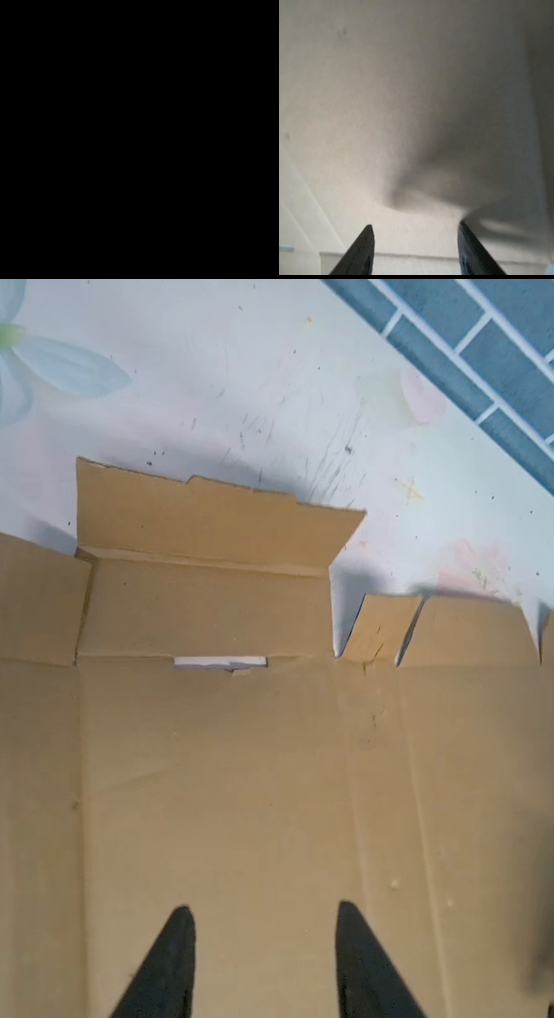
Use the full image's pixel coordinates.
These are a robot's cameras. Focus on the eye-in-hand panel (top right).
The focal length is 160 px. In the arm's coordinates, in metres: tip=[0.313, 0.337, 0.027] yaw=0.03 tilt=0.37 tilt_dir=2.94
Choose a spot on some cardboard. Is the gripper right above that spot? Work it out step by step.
Cardboard: at (356, 95)
Going straight down, the gripper lands at: (417, 218)
Gap right in the image: about -0.033 m
Gap up in the image: about 0.074 m
Image right, in the arm's axes = (cos(yaw), sin(yaw)) = (cos(0.03), sin(0.03)) = (1.000, 0.030)
Image up, in the arm's axes = (-sin(yaw), cos(yaw)) = (-0.030, 1.000)
Move = gap right * image right + gap up * image up = -0.033 * (1.000, 0.030) + 0.074 * (-0.030, 1.000) = (-0.035, 0.073) m
Target = tip + move = (0.313, 0.337) + (-0.035, 0.073) = (0.278, 0.410) m
Length of the move = sqrt((-0.035)^2 + 0.073^2) = 0.081 m
Lined up (within 0.02 m)? 0.081 >= 0.02, so no
